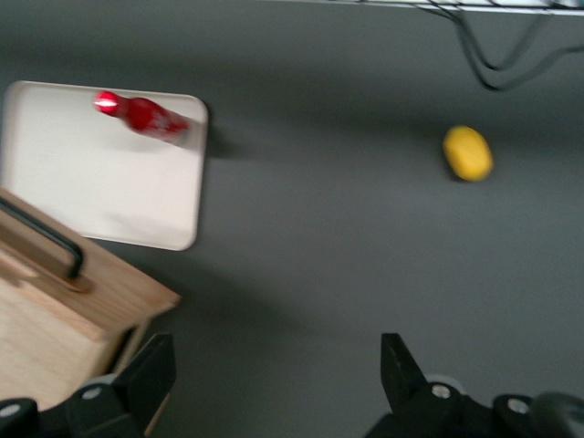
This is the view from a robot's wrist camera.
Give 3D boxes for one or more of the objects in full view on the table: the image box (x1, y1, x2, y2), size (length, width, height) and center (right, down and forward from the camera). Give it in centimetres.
yellow lemon: [443, 126, 494, 182]; [8.6, 5.7, 4.2]; [26.5, -9.9, 53.4] cm

